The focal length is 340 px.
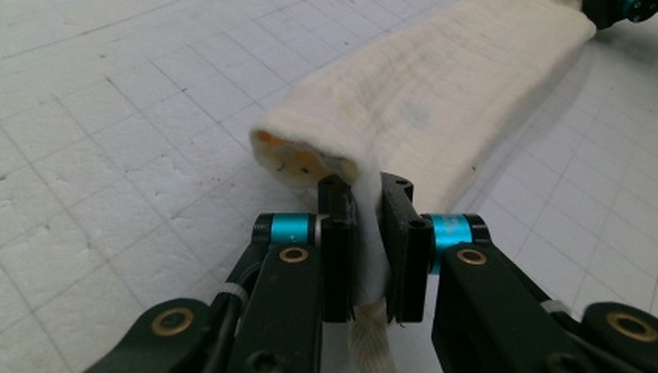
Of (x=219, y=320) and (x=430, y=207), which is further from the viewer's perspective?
(x=430, y=207)

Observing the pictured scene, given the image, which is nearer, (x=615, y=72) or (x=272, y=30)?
(x=272, y=30)

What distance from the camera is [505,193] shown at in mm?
141

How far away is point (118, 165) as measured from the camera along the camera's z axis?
11.6 cm

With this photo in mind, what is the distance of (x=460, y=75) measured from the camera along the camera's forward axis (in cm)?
16.7

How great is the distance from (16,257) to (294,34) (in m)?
0.15

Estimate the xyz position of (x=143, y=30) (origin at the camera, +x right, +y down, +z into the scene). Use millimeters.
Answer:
(-87, -73, 158)

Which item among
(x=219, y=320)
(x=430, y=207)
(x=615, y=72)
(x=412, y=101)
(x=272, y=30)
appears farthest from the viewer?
(x=615, y=72)

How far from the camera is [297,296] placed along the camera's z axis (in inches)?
2.31

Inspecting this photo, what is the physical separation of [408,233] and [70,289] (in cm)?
9.2

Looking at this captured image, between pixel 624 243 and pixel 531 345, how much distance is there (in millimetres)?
128

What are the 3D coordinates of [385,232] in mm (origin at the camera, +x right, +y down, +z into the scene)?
(15, 12, 88)

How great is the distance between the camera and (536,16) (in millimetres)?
212

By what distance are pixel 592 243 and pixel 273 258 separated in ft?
0.44

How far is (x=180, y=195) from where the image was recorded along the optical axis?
114 millimetres

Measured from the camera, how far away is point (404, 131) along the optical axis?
0.430 feet

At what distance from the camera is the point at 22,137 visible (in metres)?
0.12

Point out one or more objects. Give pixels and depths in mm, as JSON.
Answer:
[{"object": "towel", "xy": [433, 100], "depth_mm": 150}]
